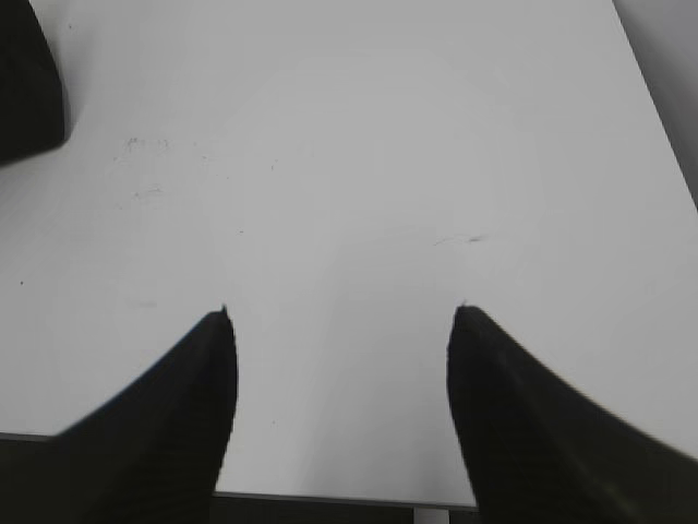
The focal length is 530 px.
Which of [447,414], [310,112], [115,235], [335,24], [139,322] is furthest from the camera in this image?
[335,24]

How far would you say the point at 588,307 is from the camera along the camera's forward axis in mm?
354

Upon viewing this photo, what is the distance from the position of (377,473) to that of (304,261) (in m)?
0.144

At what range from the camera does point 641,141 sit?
0.437 meters

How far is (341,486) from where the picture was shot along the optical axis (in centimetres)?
29.4

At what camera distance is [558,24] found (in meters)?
0.520

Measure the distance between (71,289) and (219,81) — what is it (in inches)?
8.60

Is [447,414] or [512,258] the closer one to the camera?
[447,414]

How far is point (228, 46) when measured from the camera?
1.638ft

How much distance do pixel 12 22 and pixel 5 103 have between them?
0.057 meters

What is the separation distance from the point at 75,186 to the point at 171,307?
136 mm

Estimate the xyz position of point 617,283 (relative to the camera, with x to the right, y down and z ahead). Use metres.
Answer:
(0.180, 0.028, 0.364)

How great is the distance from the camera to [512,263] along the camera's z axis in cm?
37.2

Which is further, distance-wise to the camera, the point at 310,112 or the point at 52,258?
the point at 310,112

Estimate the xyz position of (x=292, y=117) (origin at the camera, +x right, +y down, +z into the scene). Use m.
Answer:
(-0.049, -0.105, 0.450)

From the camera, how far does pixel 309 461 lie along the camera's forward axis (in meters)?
0.301

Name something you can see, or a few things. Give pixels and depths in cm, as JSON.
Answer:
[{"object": "bag", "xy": [27, 82], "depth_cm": 39.5}]

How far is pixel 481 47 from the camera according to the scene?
0.501 metres
